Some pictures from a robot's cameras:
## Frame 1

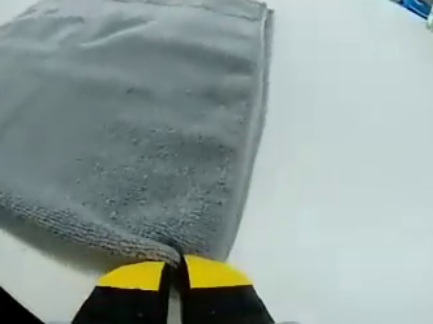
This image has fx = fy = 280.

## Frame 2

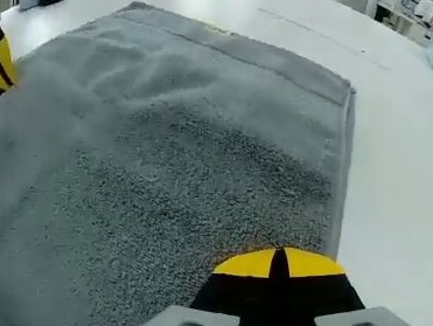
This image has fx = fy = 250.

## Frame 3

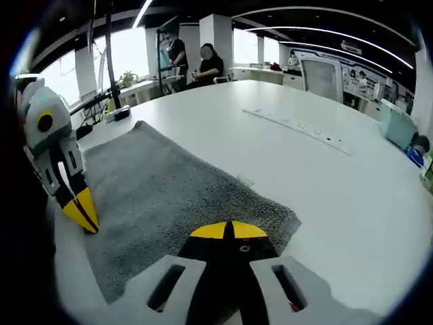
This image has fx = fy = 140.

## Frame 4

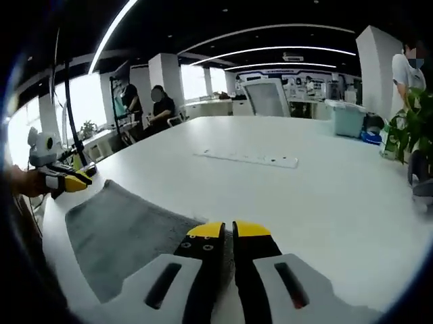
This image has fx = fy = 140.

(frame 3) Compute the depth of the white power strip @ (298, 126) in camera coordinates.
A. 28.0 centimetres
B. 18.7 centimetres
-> A
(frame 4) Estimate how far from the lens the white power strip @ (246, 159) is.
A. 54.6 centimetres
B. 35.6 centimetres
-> B
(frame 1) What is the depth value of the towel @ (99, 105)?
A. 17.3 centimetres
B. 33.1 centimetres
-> A
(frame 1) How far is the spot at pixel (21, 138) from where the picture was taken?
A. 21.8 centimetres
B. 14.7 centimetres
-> B
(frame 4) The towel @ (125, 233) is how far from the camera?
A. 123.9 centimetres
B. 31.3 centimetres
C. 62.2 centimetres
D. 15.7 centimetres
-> D
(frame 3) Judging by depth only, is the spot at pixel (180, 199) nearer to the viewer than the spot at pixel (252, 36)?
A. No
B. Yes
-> B
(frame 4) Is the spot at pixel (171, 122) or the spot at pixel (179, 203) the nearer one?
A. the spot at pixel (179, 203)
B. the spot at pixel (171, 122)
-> A
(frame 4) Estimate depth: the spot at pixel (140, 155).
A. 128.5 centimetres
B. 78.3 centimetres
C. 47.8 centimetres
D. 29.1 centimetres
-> C
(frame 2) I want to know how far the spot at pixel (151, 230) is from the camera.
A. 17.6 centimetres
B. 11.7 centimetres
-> B
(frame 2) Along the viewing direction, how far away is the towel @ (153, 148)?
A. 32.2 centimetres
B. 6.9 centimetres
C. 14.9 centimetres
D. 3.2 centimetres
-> C
